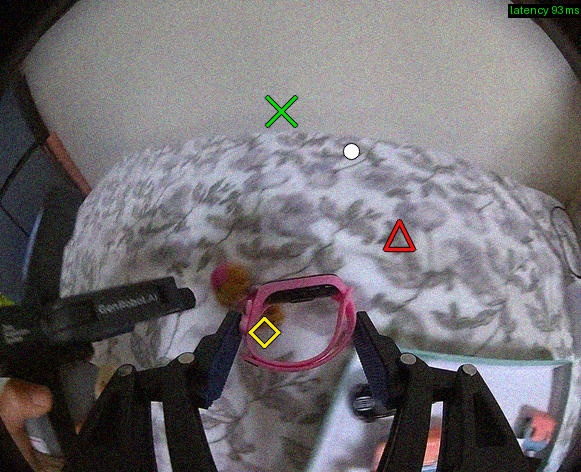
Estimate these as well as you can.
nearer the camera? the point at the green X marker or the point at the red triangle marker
Pretty sure it's the point at the red triangle marker.
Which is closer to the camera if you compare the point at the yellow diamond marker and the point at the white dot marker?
the point at the yellow diamond marker
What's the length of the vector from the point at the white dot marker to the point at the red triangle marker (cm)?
Straight line: 17.1 centimeters.
